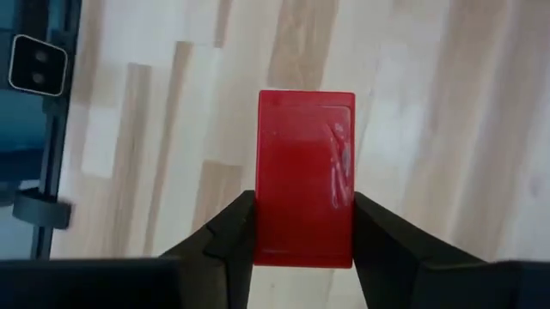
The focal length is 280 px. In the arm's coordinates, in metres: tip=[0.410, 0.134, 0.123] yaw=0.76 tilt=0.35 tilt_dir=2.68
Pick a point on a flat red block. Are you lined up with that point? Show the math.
Flat red block: at (307, 163)
Spot straight below the gripper: (302, 202)
Error right in the picture ≈ 0.002 m
Error up in the picture ≈ 0.016 m
Picture right, in the arm's axes = (cos(yaw), sin(yaw)) = (cos(0.76), sin(0.76)) = (0.725, 0.689)
Picture up, in the arm's axes = (-sin(yaw), cos(yaw)) = (-0.689, 0.725)
Move = error right × picture right + error up × picture up = 0.002 × (0.725, 0.689) + 0.016 × (-0.689, 0.725) = (-0.010, 0.013) m
New position = tip + move = (0.410, 0.134) + (-0.010, 0.013) = (0.400, 0.147) m
Distance to move = √((-0.010)² + 0.013²) = 0.016 m
Lined up (within 0.02 m)? 0.016 < 0.02, so yes
